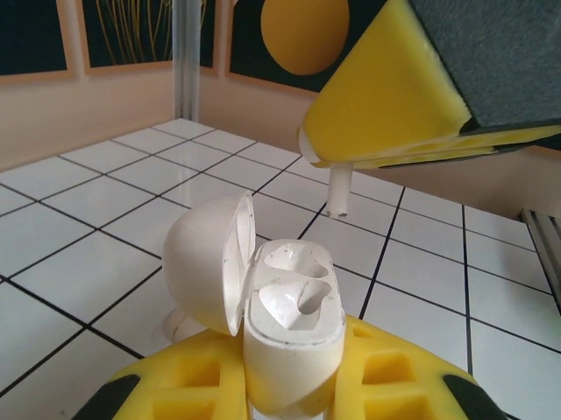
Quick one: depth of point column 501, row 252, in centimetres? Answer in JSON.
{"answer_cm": 47.5}

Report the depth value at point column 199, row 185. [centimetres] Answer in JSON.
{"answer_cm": 51.4}

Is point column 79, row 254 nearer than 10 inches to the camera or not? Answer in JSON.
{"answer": false}

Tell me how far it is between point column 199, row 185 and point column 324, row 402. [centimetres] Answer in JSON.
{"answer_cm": 47.2}

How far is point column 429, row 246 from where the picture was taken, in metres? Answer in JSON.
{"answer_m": 0.463}

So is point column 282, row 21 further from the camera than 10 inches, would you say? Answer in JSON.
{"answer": true}

